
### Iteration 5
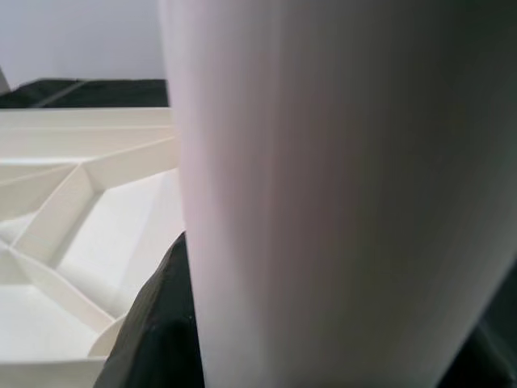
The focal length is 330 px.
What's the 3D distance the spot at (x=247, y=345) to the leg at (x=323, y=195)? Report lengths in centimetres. 3.3 cm
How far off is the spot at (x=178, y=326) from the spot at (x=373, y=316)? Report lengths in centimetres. 3.5 cm
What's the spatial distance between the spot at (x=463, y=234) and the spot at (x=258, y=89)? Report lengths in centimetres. 3.8 cm

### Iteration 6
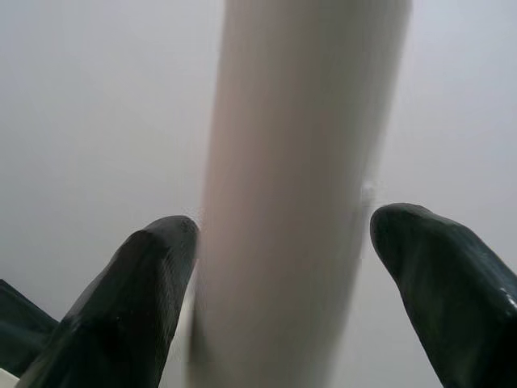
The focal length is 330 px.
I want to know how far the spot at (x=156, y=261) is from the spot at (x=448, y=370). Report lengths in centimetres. 6.5 cm
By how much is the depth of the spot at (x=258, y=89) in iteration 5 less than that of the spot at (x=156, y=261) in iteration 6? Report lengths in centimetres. 2.3 cm
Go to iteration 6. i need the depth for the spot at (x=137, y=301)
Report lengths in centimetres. 6.1 cm

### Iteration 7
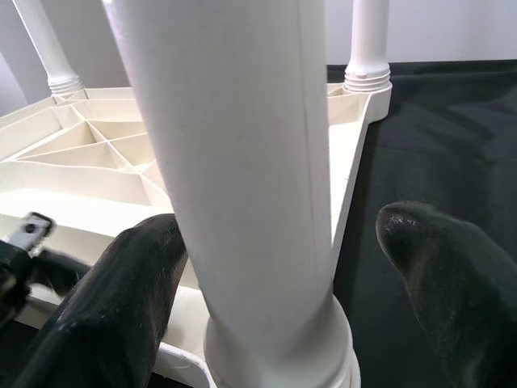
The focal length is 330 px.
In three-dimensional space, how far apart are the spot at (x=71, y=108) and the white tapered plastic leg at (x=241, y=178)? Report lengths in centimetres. 49.5 cm
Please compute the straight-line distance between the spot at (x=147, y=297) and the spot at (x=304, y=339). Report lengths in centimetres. 3.8 cm
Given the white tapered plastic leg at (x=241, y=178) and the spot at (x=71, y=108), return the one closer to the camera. The white tapered plastic leg at (x=241, y=178)
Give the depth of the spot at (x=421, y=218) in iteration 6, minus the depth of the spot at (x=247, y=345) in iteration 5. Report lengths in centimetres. 2.1 cm
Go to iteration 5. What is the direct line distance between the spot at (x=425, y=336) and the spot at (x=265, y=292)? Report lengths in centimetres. 3.0 cm
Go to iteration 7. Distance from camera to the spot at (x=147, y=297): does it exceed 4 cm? Yes
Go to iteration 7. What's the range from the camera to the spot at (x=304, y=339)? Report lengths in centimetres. 7.8 cm
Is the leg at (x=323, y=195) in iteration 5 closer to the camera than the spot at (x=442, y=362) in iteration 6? Yes
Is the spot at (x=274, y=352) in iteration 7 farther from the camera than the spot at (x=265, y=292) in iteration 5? Yes
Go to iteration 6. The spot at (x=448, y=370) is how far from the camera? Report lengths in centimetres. 6.8 cm
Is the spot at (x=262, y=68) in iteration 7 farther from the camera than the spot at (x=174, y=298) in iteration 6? No
